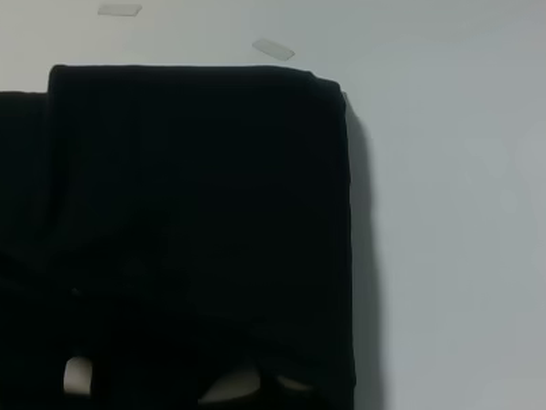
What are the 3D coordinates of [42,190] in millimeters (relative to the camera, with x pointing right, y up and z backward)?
(-127, 8, -461)

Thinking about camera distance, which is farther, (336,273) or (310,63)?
(310,63)

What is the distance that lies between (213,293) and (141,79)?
0.17 m

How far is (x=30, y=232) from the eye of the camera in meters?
0.44

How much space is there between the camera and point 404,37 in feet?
1.89

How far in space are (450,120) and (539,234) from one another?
0.329 ft

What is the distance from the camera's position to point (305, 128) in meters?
0.48

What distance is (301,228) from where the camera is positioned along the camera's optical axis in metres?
0.43

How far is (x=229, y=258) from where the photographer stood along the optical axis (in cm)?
41.8

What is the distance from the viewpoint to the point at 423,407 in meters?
0.40

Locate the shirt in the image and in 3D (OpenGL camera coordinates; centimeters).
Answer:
(122,230), at (-7.9, -1.3, -43.3)

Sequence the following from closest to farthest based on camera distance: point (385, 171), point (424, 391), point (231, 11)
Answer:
point (424, 391) < point (385, 171) < point (231, 11)

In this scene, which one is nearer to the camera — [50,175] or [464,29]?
[50,175]

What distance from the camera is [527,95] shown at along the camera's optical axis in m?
0.53

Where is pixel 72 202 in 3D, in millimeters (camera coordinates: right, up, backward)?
(-108, 1, -449)

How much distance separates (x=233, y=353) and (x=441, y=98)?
241 millimetres

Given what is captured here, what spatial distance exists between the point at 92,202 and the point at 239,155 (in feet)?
0.28

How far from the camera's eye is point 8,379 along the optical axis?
41.3 cm
